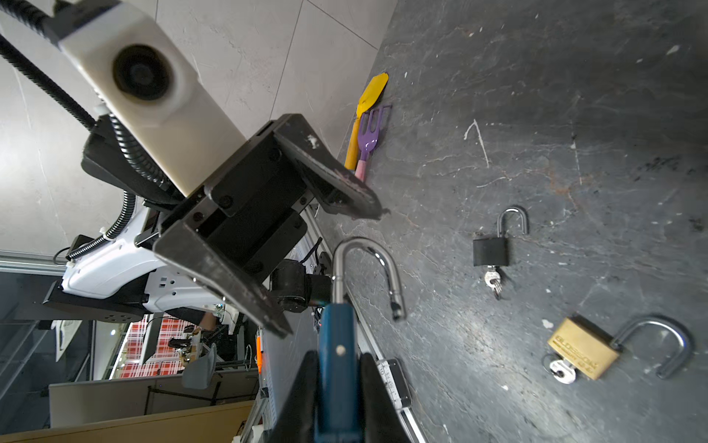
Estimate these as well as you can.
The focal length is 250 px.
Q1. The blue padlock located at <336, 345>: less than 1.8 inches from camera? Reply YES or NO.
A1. NO.

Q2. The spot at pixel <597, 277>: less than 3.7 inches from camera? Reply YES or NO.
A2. NO.

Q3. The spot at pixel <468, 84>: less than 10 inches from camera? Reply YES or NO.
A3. NO.

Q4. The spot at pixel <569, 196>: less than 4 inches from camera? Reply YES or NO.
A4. NO.

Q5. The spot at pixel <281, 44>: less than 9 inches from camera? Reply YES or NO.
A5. NO.

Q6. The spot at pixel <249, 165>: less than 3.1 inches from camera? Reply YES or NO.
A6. NO.

